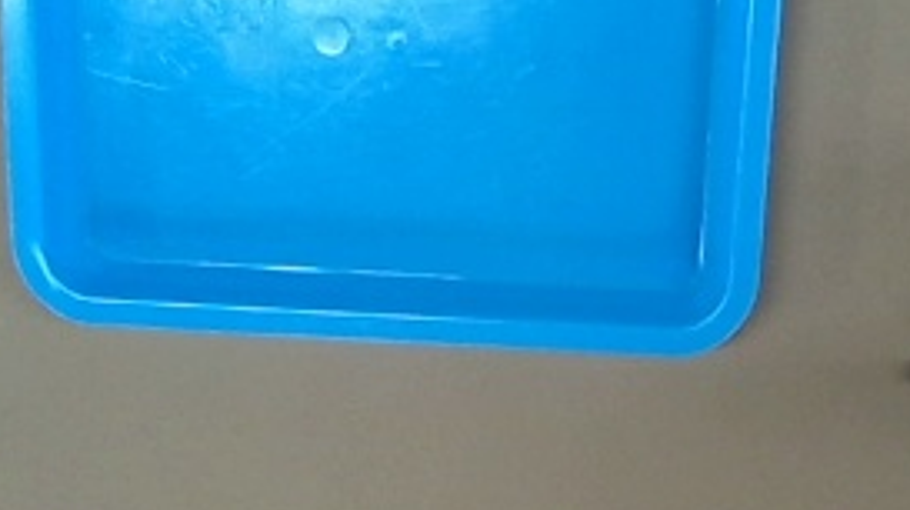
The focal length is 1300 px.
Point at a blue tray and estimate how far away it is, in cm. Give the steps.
Location: (395, 5)
Opposite edges: (5, 3), (774, 46)
Apparent size = √((774 - 5)² + (46 - 3)²) = 770 px
Physical size ≈ 32.9 cm
Depth = focal length × physical size / apparent size = 1300 × 32.9 / 770 = 55.5 cm
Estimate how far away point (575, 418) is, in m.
0.613
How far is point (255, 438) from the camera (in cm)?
61.8
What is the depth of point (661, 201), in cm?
58.9
